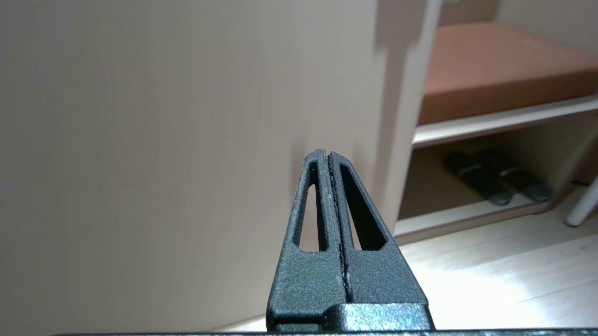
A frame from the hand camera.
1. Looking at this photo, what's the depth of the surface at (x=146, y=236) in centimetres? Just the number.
55.0
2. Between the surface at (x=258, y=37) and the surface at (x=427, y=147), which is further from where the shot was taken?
surface at (x=427, y=147)
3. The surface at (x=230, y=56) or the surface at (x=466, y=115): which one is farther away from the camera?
surface at (x=466, y=115)
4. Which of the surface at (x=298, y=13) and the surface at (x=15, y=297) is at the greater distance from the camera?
surface at (x=15, y=297)
